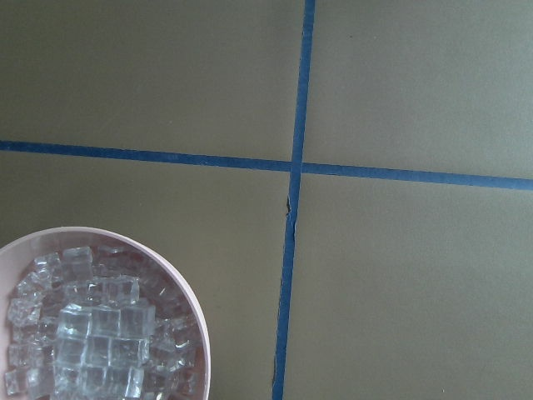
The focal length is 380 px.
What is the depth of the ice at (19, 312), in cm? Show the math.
Physical span ≈ 2.6 cm
Edge pixels: (8, 310), (38, 316)
Span in pixels = √((38 - 8)² + (316 - 310)²) = 31 px
Distance = focal length · physical span / span in pixels = 380 · 2.6 / 31 = 31.9 cm
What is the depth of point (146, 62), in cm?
38.6
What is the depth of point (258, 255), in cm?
37.0
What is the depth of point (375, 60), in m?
0.38
